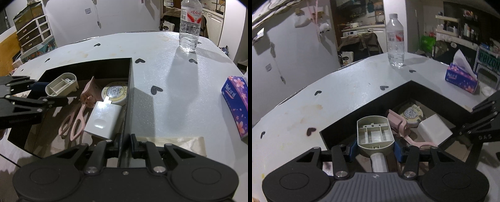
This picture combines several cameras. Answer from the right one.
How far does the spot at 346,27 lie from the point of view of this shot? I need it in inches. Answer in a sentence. The distance from the camera to the spot at 346,27 is 87.4 in.
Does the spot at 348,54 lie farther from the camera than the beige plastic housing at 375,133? yes
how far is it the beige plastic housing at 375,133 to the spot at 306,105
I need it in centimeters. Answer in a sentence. Measured point to point, the beige plastic housing at 375,133 and the spot at 306,105 are 27.8 cm apart.
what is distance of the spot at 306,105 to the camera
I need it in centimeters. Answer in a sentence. The spot at 306,105 has a depth from the camera of 31.4 cm.
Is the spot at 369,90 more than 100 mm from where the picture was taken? yes
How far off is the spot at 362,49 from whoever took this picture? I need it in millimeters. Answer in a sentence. From the viewpoint of this photo, the spot at 362,49 is 1012 mm away.
